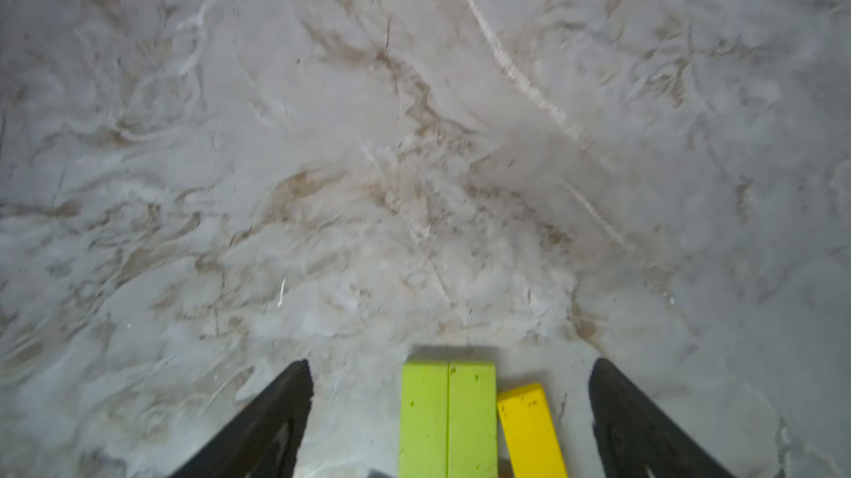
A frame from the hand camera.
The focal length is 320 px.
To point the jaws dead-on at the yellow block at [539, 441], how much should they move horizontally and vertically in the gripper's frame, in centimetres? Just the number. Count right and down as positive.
5, 12
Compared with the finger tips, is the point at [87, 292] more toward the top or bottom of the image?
top
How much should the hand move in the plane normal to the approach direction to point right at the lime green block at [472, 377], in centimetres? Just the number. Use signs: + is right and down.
1, 10
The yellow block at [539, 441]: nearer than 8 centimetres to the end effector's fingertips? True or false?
false
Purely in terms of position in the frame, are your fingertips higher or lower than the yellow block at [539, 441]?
higher
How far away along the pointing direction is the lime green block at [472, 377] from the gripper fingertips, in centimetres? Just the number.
7
